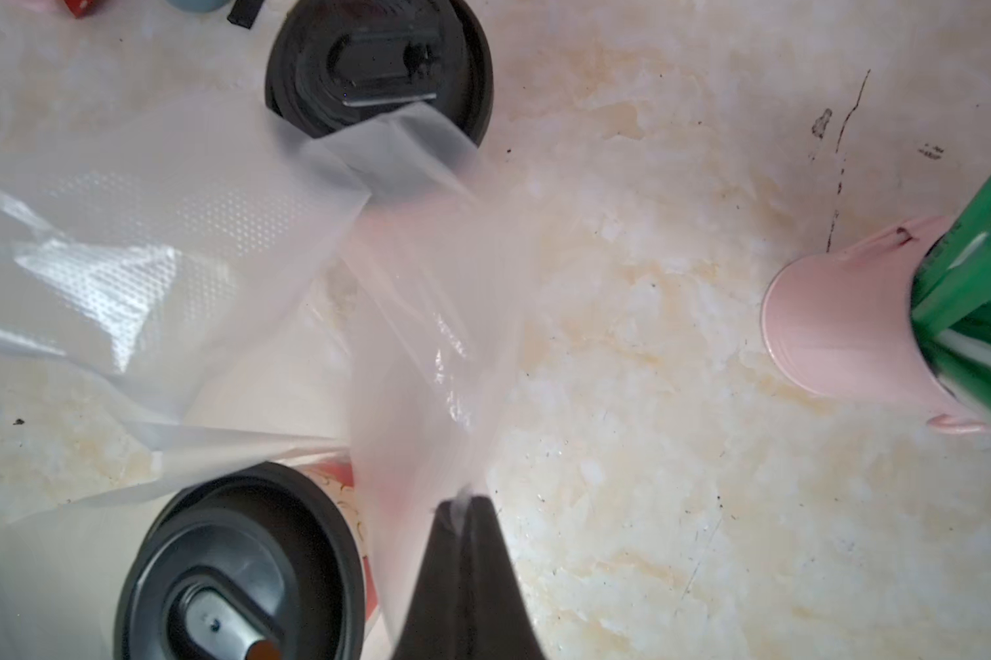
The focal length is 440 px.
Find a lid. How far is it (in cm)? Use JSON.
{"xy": [380, 44], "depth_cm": 15.8}
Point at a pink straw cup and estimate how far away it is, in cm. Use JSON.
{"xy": [839, 336], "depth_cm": 24.4}
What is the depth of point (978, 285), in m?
0.163
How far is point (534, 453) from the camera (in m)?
0.315
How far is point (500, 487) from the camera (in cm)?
31.3
